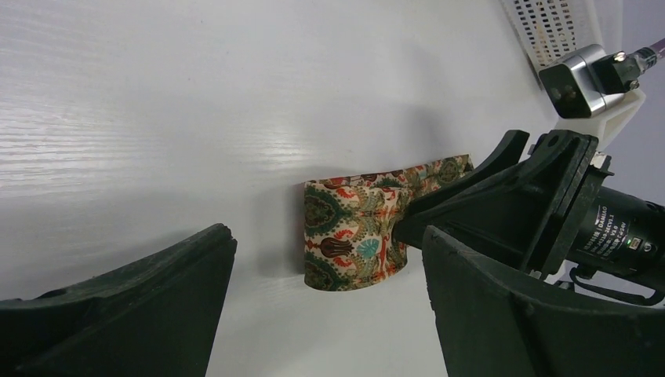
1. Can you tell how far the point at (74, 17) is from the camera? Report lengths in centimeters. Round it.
14
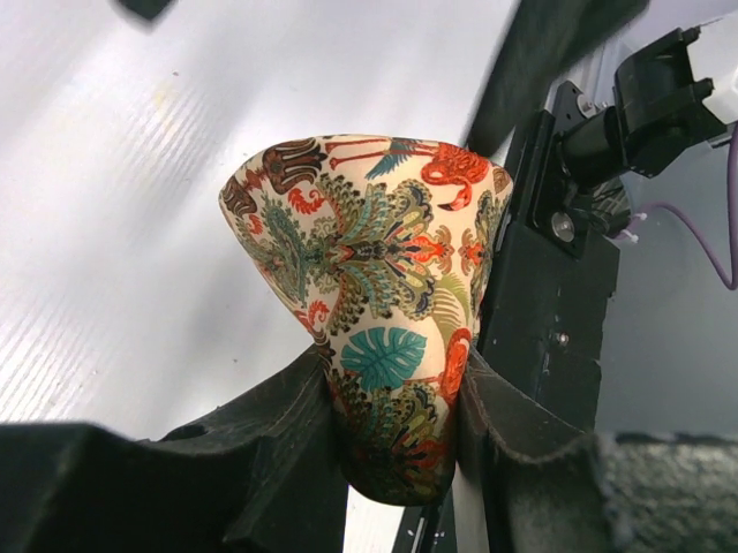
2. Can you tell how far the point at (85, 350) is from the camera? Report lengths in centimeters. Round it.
26
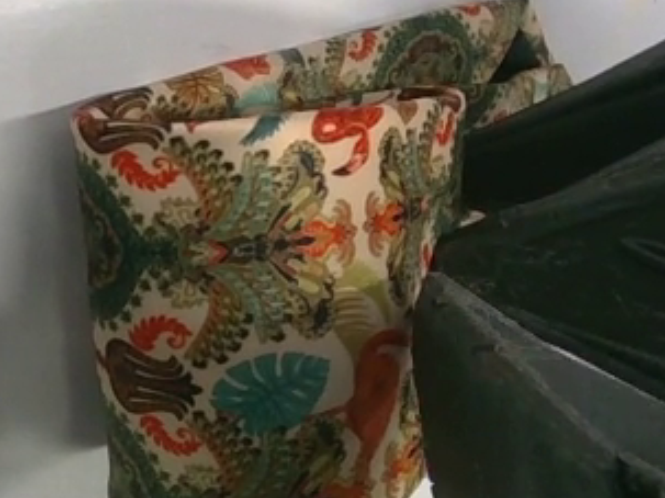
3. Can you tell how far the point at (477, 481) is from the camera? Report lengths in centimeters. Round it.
11
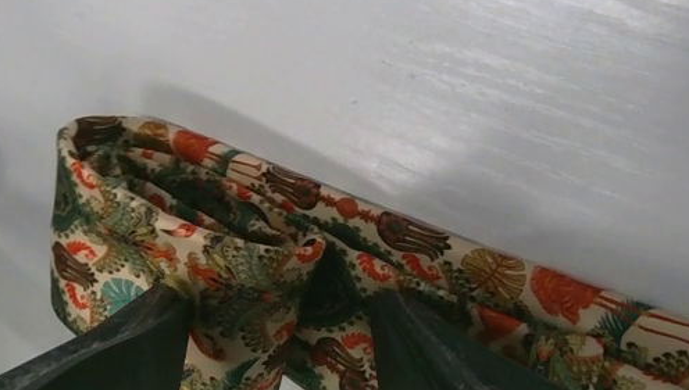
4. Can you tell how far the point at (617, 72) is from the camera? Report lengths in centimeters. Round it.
12
